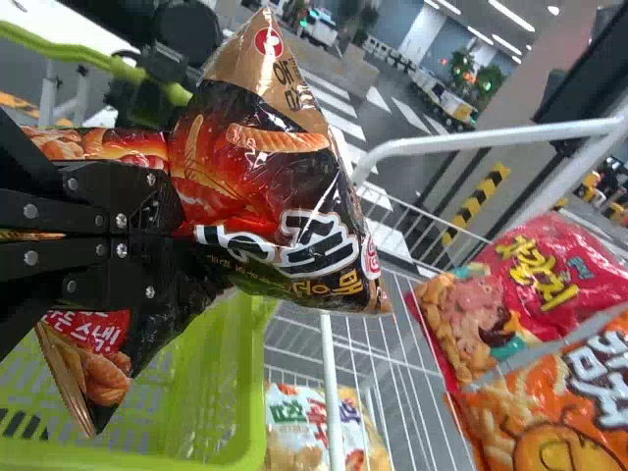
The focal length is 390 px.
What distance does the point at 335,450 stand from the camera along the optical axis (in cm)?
29.9

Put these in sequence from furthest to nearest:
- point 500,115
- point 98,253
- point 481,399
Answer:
1. point 500,115
2. point 481,399
3. point 98,253

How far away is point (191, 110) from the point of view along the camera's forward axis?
0.191 meters

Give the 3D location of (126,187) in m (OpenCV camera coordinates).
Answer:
(-0.070, -0.016, 0.139)

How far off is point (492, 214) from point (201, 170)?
116.60 inches

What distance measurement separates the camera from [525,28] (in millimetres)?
6127

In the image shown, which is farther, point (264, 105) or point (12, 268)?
point (264, 105)

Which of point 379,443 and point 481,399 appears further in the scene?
point 379,443

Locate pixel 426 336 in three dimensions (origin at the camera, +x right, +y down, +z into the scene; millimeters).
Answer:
(137, 131, 489)

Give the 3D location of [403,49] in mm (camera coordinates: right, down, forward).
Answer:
(1496, -3228, 6739)

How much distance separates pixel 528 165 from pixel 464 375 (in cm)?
268.5

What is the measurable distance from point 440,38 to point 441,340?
284.90 inches

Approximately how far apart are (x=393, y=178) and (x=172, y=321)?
13.289 feet

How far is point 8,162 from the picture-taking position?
0.334 ft

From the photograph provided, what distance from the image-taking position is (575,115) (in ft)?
6.393

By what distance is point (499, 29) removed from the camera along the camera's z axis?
621.6cm

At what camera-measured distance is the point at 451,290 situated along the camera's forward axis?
489 mm

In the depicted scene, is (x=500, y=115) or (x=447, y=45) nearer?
(x=500, y=115)

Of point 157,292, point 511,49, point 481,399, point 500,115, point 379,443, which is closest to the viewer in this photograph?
point 157,292

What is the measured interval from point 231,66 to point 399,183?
3.955m

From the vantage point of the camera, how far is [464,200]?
317.3cm

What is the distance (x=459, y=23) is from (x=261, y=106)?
7.422m

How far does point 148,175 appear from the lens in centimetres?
15.2
